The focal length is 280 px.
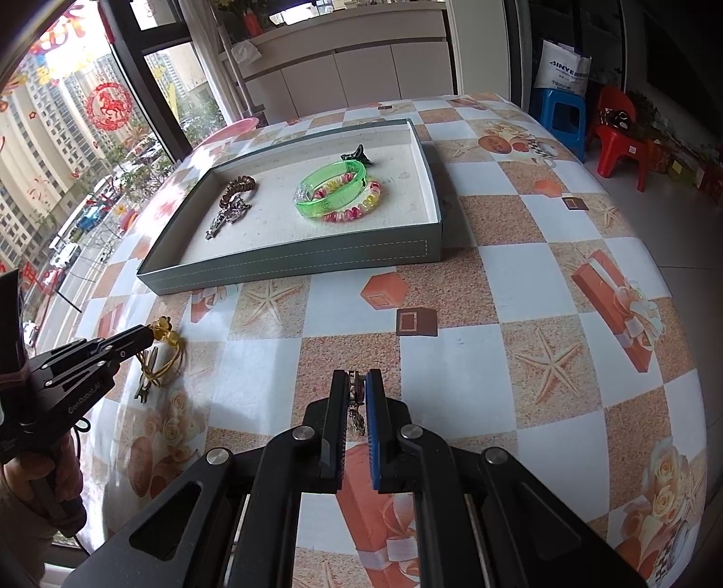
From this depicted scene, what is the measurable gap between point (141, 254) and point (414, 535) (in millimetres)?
437

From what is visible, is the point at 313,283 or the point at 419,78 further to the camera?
the point at 419,78

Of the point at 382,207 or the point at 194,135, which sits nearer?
the point at 382,207

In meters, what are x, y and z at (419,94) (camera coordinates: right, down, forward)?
(0.346, -1.131, 1.118)

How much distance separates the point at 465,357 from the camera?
0.494 ft

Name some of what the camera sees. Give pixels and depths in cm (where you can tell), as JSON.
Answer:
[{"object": "yellow beaded hair tie", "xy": [167, 353]}, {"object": "grey-green jewelry tray", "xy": [289, 267], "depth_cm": 20.3}, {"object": "green bangle", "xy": [332, 190]}, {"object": "blue stool", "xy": [561, 117]}, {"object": "red chair", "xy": [624, 140]}]

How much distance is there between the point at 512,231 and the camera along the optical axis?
19.1cm

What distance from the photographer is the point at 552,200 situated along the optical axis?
7.88 inches

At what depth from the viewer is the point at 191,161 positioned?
0.478m

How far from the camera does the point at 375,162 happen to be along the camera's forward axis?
28.2cm

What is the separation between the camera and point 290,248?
0.186 meters

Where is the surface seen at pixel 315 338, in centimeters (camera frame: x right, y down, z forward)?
(-2.5, 1.9, 18.0)

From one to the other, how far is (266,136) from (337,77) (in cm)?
106.3

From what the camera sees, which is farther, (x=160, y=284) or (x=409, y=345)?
(x=160, y=284)

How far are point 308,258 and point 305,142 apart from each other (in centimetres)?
21.3

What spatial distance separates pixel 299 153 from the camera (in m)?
0.319

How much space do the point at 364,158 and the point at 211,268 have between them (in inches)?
7.65

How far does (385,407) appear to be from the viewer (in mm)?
88
